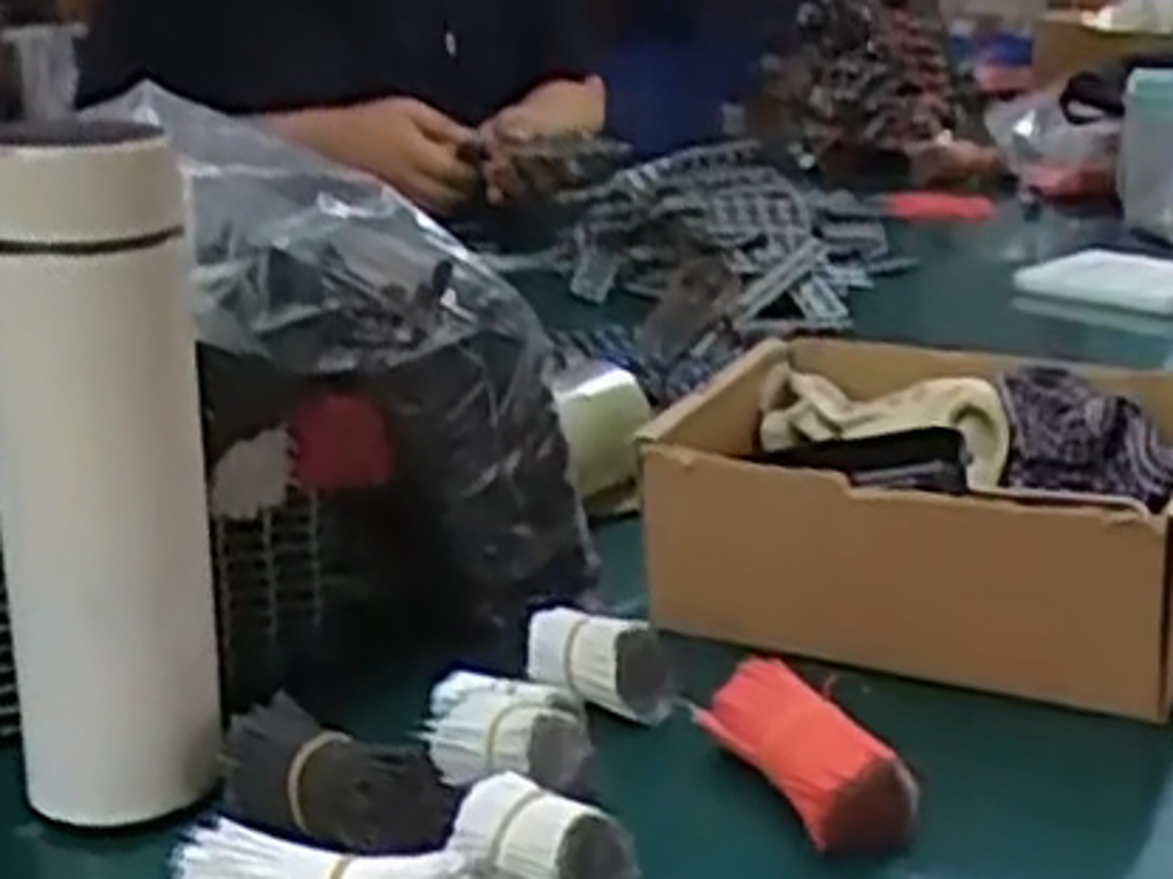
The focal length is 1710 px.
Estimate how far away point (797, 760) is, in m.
0.568
